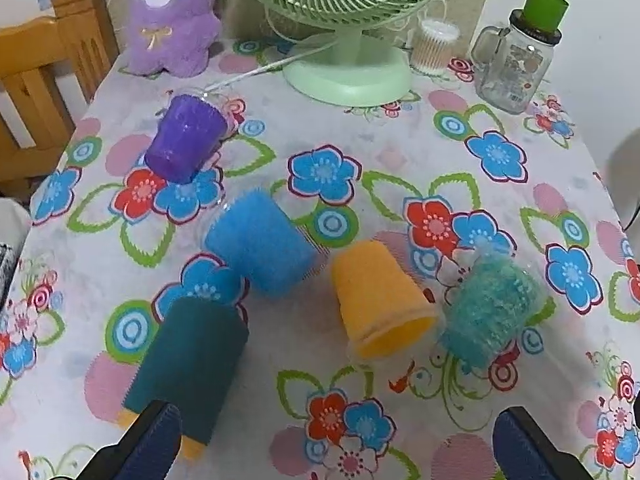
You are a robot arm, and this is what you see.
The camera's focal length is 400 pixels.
* **longest side of the orange cup @ x=387, y=315:** 9.1 cm.
* **the orange cup @ x=387, y=315 width (real):** 6.0 cm.
* **closer: the purple cup @ x=190, y=131 or the orange cup @ x=387, y=315:** The orange cup.
